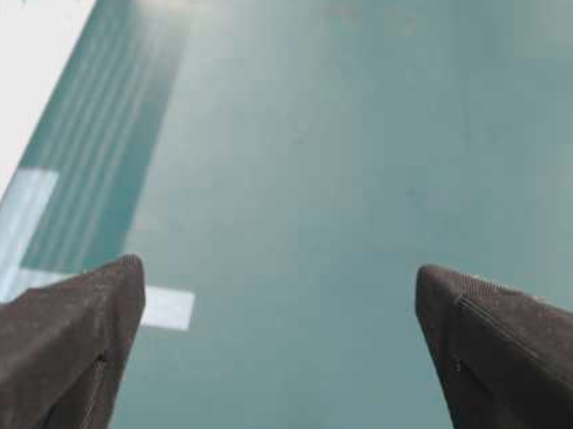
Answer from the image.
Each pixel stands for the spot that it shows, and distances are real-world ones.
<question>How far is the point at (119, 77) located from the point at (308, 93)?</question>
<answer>9.3 centimetres.</answer>
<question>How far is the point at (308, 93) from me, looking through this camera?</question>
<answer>42.8 centimetres.</answer>
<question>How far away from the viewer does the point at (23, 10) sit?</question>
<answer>33.5 centimetres.</answer>
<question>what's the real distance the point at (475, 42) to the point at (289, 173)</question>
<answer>15.4 centimetres.</answer>
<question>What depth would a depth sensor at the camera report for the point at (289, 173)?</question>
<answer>38.5 centimetres.</answer>
